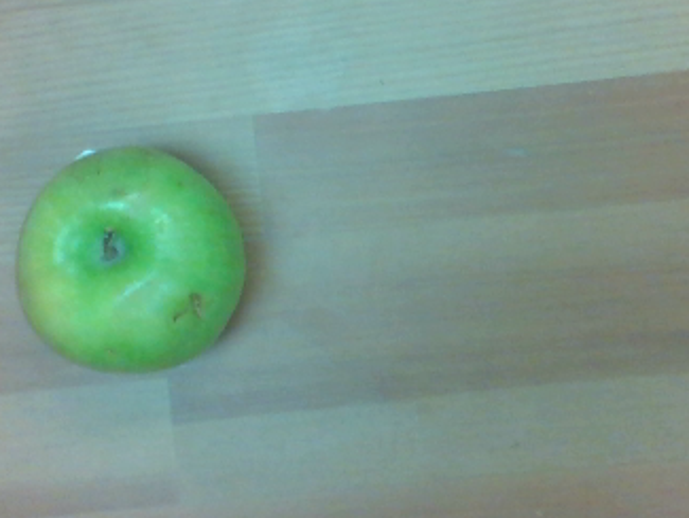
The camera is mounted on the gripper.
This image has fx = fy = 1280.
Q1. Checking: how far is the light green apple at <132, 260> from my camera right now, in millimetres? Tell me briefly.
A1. Along the camera's viewing axis, the light green apple at <132, 260> is 376 millimetres out.

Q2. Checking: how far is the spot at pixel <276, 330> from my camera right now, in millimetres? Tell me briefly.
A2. Along the camera's viewing axis, the spot at pixel <276, 330> is 434 millimetres out.

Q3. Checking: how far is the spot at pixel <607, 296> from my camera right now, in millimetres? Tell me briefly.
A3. Along the camera's viewing axis, the spot at pixel <607, 296> is 427 millimetres out.

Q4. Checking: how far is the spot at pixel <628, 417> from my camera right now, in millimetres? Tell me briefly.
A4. Along the camera's viewing axis, the spot at pixel <628, 417> is 429 millimetres out.

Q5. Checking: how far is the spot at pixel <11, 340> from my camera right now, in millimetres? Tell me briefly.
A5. Along the camera's viewing axis, the spot at pixel <11, 340> is 440 millimetres out.

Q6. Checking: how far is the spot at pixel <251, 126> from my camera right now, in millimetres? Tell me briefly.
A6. Along the camera's viewing axis, the spot at pixel <251, 126> is 431 millimetres out.

